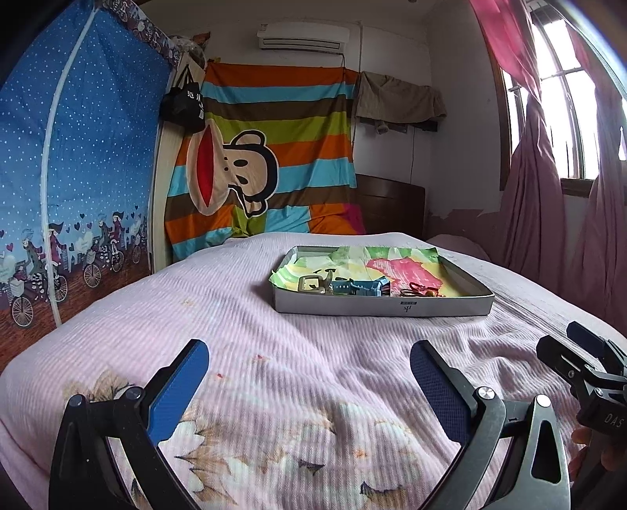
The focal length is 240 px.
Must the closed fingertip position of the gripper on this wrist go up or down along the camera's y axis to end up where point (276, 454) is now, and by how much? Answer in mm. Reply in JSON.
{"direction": "down", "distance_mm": 77}

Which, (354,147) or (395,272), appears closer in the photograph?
(395,272)

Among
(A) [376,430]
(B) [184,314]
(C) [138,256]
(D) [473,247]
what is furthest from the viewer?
(D) [473,247]

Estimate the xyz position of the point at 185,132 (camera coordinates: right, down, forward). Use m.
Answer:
(-0.844, -0.960, 1.269)

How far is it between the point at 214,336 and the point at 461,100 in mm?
2080

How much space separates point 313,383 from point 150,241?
1421mm

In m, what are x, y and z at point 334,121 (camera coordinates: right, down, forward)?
(0.187, -1.168, 1.583)

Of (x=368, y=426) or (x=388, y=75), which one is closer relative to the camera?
(x=368, y=426)

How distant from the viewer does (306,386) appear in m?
0.18

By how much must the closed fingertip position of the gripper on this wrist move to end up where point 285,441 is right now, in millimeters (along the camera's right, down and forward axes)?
(-16, 73, -3)

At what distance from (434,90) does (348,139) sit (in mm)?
1005

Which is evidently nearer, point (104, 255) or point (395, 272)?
point (395, 272)

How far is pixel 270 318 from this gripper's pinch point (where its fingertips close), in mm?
161

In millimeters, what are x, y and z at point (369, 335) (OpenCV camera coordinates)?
(76, 78, 293)

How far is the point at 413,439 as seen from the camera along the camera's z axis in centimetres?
13.3

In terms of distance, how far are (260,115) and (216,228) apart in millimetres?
953

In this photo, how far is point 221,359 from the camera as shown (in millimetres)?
188

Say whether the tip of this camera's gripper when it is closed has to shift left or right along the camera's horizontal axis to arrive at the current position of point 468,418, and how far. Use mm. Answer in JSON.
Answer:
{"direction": "right", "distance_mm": 51}

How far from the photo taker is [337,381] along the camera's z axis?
0.22 metres

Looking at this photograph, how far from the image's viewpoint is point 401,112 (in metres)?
1.55

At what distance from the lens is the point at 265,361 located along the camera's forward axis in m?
0.20

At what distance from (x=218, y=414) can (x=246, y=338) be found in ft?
0.34

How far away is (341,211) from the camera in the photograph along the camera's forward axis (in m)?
1.61

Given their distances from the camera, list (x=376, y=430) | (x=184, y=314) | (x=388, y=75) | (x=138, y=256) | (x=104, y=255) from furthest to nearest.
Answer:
(x=388, y=75)
(x=138, y=256)
(x=104, y=255)
(x=184, y=314)
(x=376, y=430)

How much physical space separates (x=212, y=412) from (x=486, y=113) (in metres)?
1.84

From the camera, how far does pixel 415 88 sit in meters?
1.46

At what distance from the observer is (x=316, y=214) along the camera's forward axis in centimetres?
152.9
